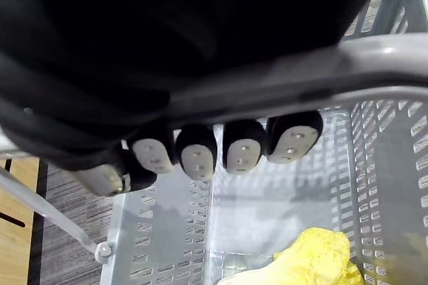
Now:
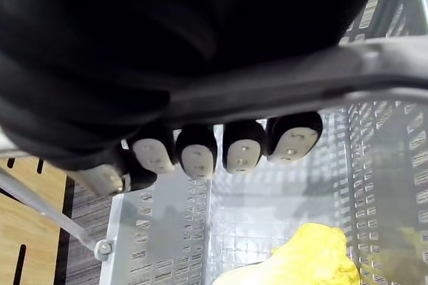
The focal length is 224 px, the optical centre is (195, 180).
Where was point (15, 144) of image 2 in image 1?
on the gripper
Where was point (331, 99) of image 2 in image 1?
on the gripper
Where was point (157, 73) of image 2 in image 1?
on the gripper
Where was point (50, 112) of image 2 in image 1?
on the gripper
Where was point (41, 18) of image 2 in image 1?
on the gripper
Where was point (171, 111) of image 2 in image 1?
on the gripper
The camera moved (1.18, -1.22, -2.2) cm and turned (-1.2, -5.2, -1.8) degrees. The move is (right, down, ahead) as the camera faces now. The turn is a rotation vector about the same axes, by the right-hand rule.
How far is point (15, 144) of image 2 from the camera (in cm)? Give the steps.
Same point in image 1: it moves with the camera, so can't triangulate
Estimated depth ≈ 6.6 cm
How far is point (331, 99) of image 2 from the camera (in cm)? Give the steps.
Same point in image 1: it moves with the camera, so can't triangulate
Estimated depth ≈ 6.1 cm
